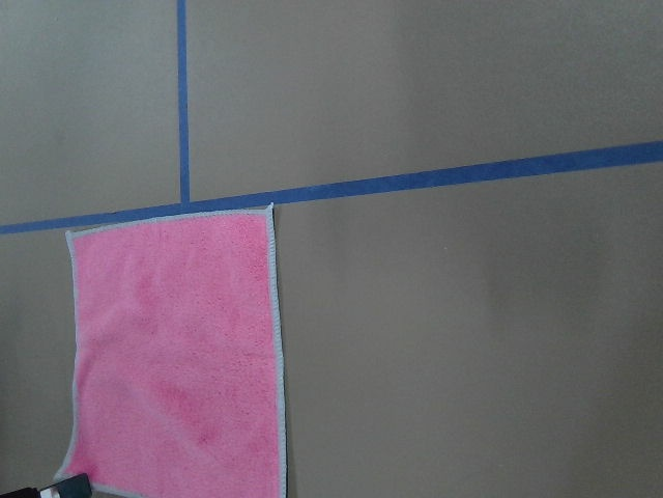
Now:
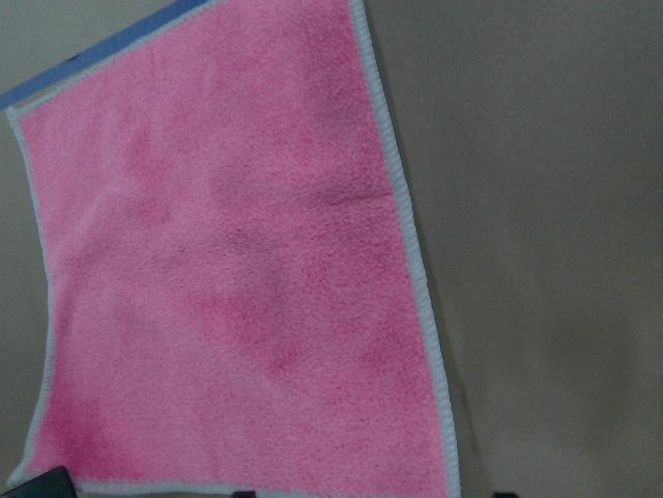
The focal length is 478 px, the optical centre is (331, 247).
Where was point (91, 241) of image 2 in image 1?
[108, 332]
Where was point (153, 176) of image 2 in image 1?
[151, 305]
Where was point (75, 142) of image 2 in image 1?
[106, 265]
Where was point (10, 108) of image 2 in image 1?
[68, 231]
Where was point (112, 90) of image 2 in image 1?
[134, 242]
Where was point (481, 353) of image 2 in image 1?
[304, 456]
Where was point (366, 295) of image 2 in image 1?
[254, 410]
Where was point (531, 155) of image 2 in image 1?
[339, 359]
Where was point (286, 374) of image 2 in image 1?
[207, 444]
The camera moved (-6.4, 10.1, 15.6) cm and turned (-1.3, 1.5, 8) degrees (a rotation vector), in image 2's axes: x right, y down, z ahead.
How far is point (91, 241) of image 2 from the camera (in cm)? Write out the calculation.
Match in image 1: (108, 332)
Lens distortion: small
Without the rotation = (108, 332) rotated by (1.3, -1.5, -8) degrees = (107, 353)
Disparity in y = 353 - 241 = 112 px
Pixels from centre = 353 - 247 = 106 px
Depth = (focal length * move down - pixels from centre * move ahead) / disparity = (478 * 10.1 - 106 * 15.6) / 112 = (4827.8 - 1653.6) / 112 = 3174.2 / 112 = 28.3 cm
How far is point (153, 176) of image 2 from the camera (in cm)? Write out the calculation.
Match in image 1: (151, 305)
Lens distortion: small
Without the rotation = (151, 305) rotated by (1.3, -1.5, -8) degrees = (146, 320)
Disparity in y = 320 - 176 = 144 px
Pixels from centre = 320 - 247 = 73 px
Depth = (focal length * move down - pixels from centre * move ahead) / disparity = (478 * 10.1 - 73 * 15.6) / 144 = (4827.8 - 1138.8) / 144 = 3689 / 144 = 25.6 cm
